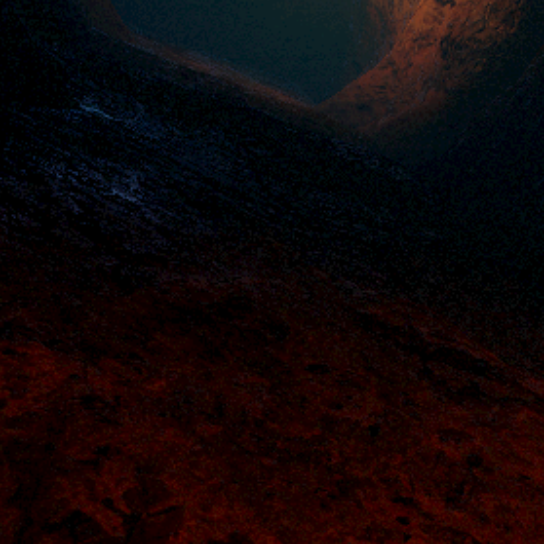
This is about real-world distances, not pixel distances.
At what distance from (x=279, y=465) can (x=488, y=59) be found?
7.58 meters

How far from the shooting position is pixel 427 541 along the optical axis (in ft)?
4.31

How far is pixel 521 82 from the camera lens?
679 cm

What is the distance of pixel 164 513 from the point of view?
1152 mm

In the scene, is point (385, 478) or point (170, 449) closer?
point (170, 449)

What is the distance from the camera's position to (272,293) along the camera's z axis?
231cm

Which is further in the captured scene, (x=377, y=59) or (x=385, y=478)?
(x=377, y=59)

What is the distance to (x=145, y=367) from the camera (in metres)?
1.57

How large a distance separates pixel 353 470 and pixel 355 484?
53 mm

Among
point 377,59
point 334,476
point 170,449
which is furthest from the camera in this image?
point 377,59

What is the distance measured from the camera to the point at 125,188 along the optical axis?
2.84 metres

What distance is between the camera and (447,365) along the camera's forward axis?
2.19m

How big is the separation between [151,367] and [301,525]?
57 centimetres

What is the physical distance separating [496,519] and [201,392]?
2.60 ft

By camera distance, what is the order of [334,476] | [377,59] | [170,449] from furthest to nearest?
1. [377,59]
2. [334,476]
3. [170,449]

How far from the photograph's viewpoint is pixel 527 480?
5.28 feet

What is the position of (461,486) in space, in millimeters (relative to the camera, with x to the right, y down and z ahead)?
(494, 559, 1536)

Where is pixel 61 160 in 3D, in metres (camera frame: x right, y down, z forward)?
(-0.84, -0.45, 2.76)

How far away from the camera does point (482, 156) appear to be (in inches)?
254

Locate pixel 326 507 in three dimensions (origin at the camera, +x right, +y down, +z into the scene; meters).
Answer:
(0.12, 0.51, 1.31)

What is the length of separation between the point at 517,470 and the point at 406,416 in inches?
13.5

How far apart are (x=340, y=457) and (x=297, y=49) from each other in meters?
15.3

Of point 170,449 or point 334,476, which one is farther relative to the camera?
point 334,476
